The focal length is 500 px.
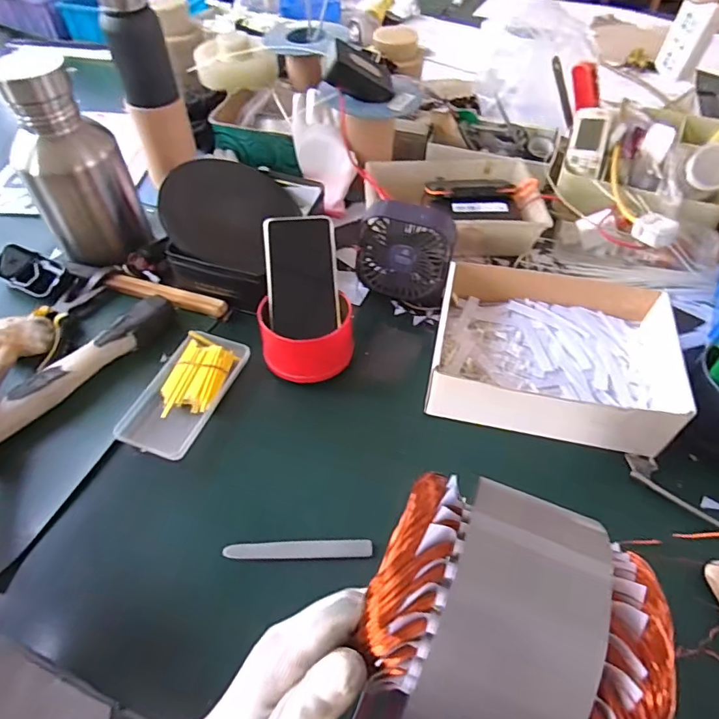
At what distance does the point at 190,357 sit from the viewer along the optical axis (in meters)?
0.556

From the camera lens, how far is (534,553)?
243 millimetres

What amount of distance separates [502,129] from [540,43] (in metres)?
0.172

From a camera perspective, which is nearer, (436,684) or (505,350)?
(436,684)

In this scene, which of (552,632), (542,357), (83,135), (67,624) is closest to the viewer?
(552,632)

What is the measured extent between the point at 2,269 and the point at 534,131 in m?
0.839

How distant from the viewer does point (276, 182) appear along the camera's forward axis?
2.400ft

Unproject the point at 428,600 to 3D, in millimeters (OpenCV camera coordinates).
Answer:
(36, 126, 259)

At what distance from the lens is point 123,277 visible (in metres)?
0.634

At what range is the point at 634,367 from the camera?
0.535m

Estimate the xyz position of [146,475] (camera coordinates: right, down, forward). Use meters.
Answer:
(-0.211, 0.115, 0.493)

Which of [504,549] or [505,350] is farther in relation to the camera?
[505,350]

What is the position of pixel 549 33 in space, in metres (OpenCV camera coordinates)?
(0.336, -0.574, 0.873)

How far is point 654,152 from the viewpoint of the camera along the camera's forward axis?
698 mm

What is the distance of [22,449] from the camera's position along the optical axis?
0.511m

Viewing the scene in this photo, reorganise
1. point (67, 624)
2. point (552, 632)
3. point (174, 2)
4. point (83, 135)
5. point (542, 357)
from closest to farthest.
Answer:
point (552, 632)
point (67, 624)
point (542, 357)
point (83, 135)
point (174, 2)

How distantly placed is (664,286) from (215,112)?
73.6 cm

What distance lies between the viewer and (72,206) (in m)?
0.626

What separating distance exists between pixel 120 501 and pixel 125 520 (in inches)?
0.84

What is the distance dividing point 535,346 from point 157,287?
46.5 centimetres

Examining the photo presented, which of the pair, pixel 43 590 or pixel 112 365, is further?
pixel 112 365

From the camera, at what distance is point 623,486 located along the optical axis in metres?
0.482

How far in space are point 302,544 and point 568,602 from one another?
0.284 metres
